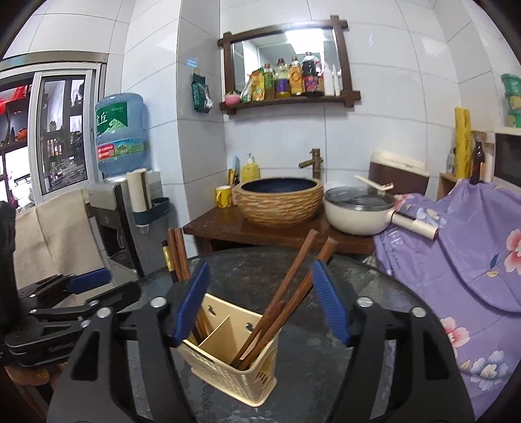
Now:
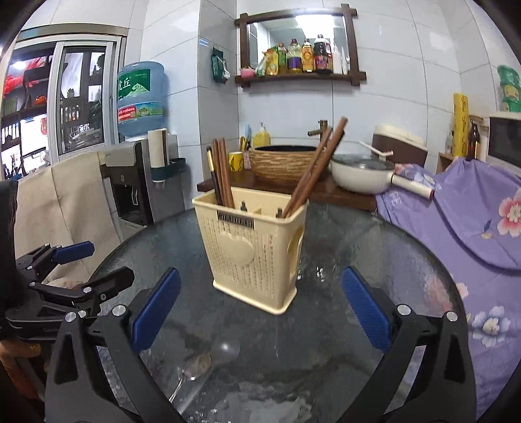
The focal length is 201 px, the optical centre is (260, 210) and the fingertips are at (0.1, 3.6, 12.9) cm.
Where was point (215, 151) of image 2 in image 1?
[172, 241]
